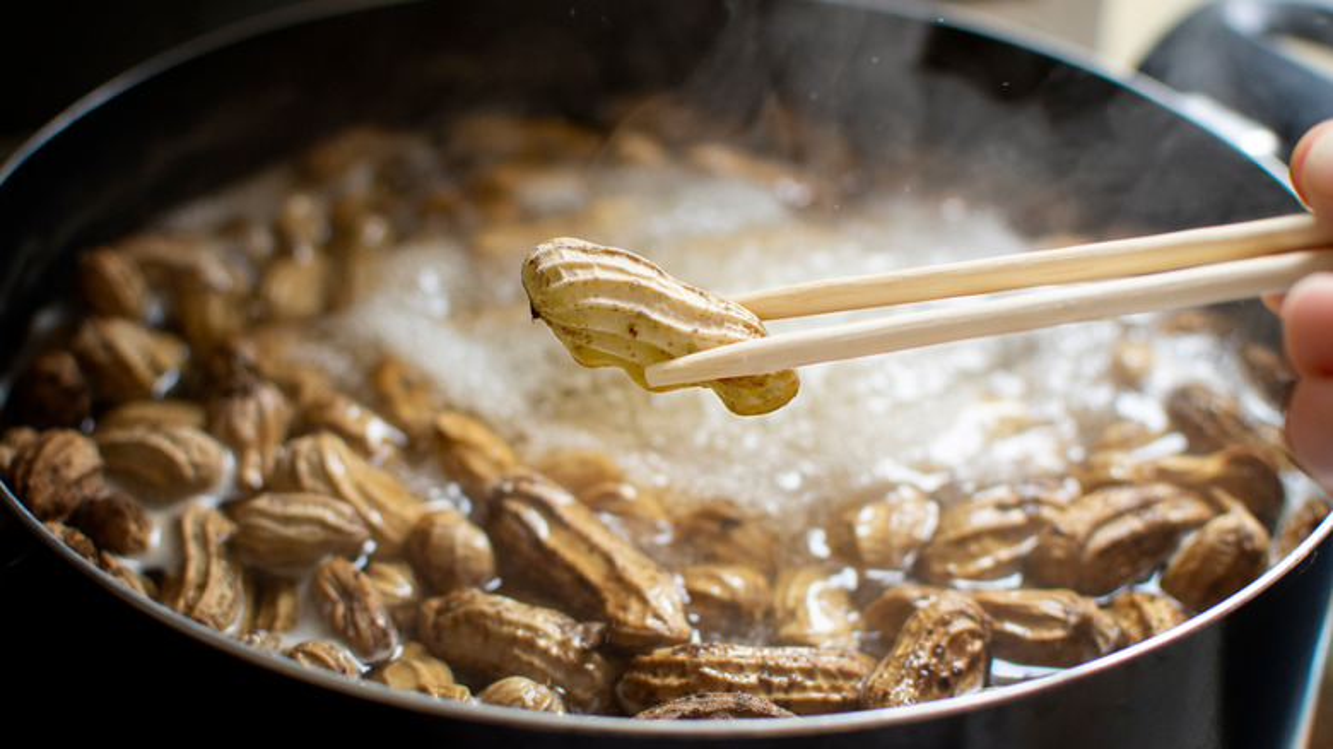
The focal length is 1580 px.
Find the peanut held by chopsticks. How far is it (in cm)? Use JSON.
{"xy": [643, 320], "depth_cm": 22.7}
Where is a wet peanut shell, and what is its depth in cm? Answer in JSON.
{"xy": [749, 678], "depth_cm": 24.0}
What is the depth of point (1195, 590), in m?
0.263
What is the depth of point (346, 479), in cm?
28.0
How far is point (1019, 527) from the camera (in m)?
0.274
